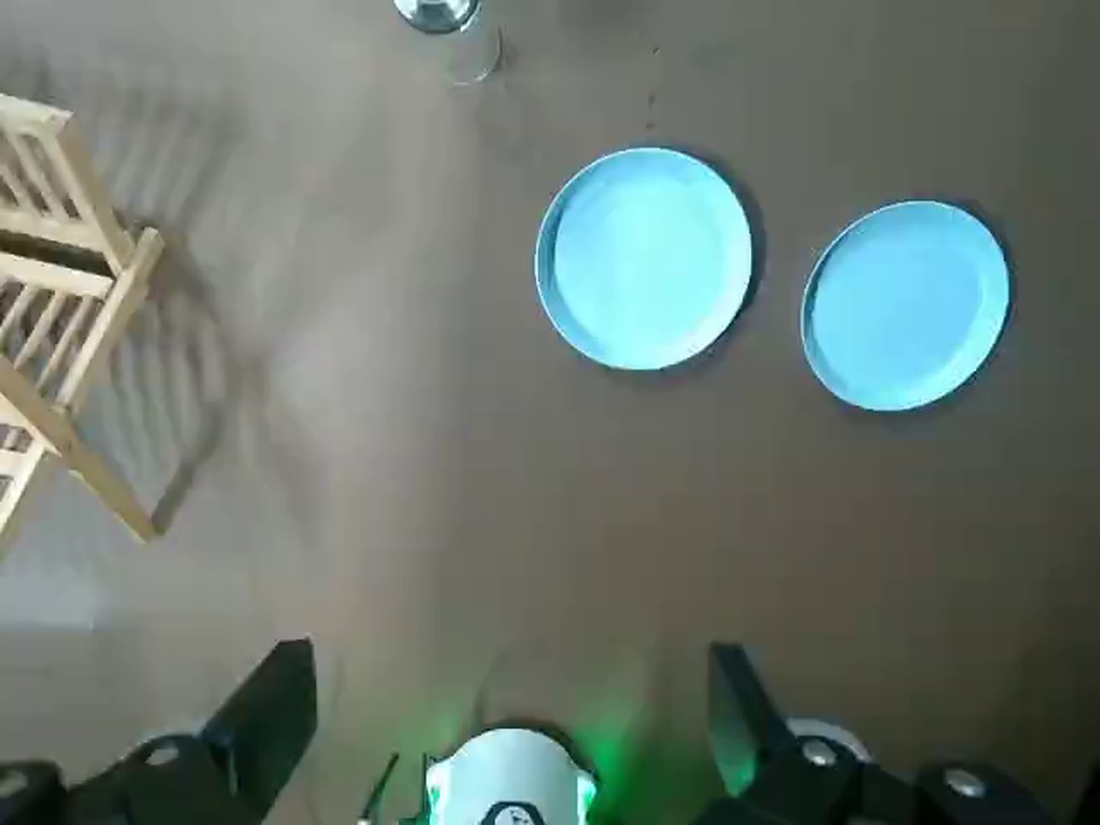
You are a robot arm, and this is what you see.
Tell me how wide the blue plate at pixel <643, 250> is. [metres] Digits only. 0.188
From the camera, how far is the blue plate at pixel <643, 250>? [metres] Digits only. 0.583
